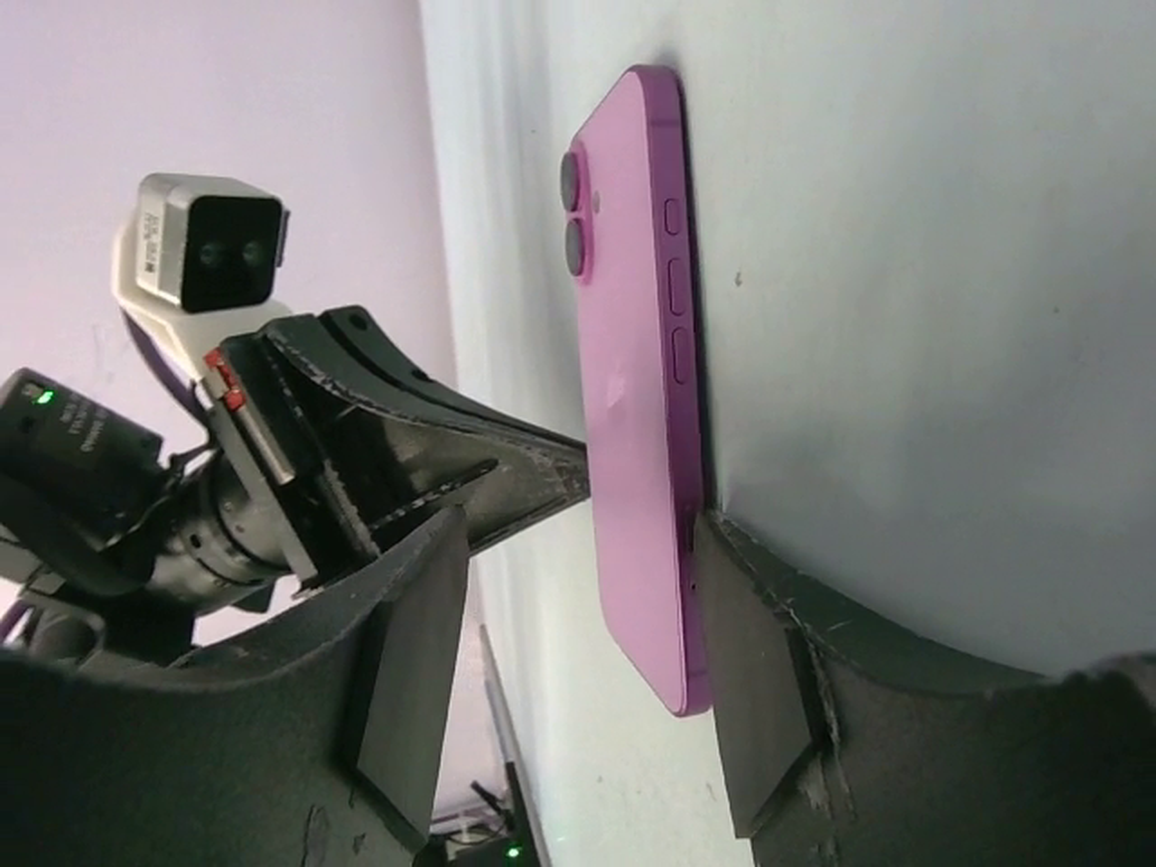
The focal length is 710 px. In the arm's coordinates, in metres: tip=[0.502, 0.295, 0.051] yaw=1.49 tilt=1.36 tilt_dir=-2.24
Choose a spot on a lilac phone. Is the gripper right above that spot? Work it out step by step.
Lilac phone: pixel (624, 167)
Where the gripper would land: (718, 502)
Offset right in the picture ≈ -0.033 m
Offset up in the picture ≈ 0.071 m
Picture right, in the arm's axes = (cos(yaw), sin(yaw)) = (cos(1.49), sin(1.49)) = (0.081, 0.997)
Picture up, in the arm's axes = (-sin(yaw), cos(yaw)) = (-0.997, 0.081)
Move = offset right × picture right + offset up × picture up = -0.033 × (0.081, 0.997) + 0.071 × (-0.997, 0.081) = (-0.073, -0.027) m
New position = tip + move = (0.502, 0.295) + (-0.073, -0.027) = (0.429, 0.268) m
Length of the move = √((-0.073)² + (-0.027)²) = 0.078 m
Lined up (within 0.02 m)? 0.078 ≥ 0.02, so no
